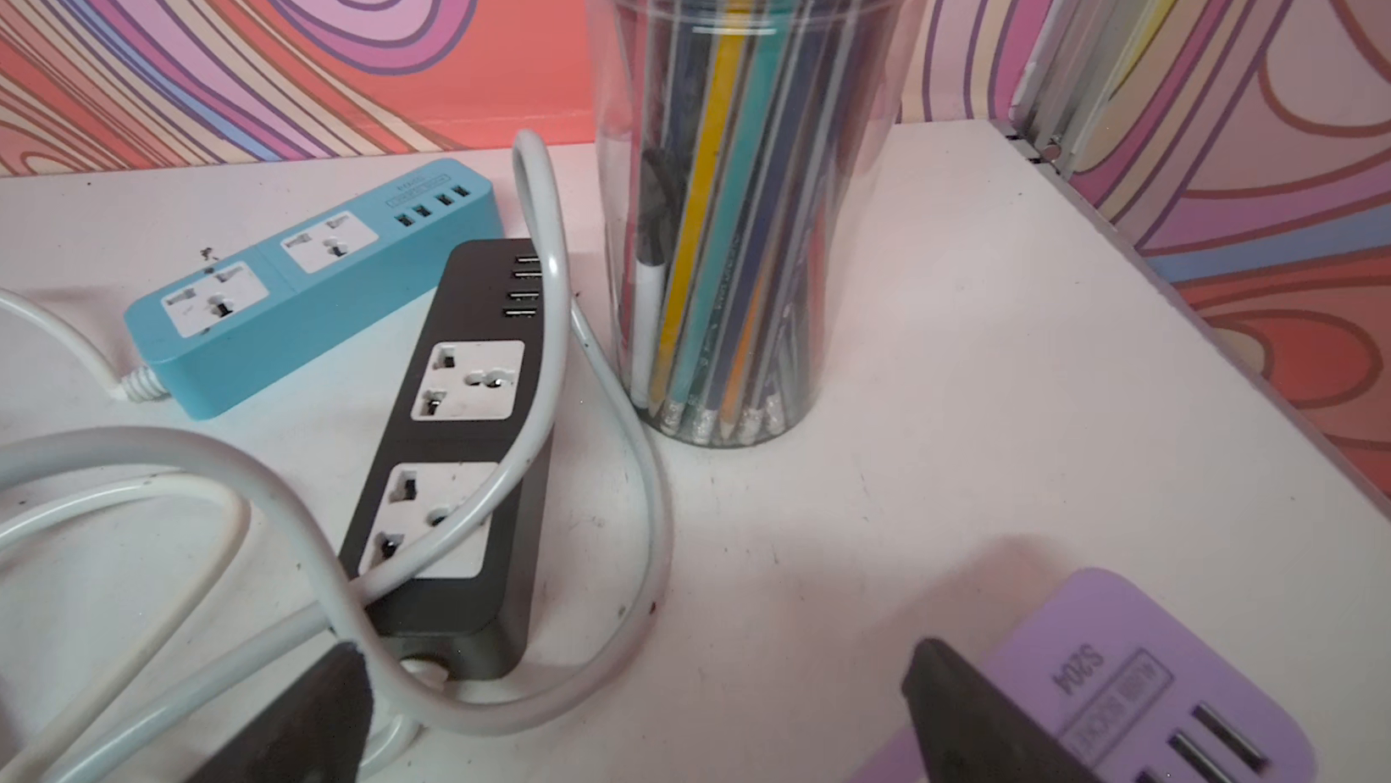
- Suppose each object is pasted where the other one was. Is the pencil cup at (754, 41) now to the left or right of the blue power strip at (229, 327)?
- left
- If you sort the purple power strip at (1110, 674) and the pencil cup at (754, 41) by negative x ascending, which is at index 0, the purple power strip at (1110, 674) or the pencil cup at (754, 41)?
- the purple power strip
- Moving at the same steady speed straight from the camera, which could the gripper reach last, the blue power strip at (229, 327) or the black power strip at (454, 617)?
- the blue power strip
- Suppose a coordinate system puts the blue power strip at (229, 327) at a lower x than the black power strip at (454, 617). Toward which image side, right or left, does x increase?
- right
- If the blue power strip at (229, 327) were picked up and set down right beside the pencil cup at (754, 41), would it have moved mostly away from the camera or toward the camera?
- toward the camera
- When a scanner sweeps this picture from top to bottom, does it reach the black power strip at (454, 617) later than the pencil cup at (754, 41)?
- yes
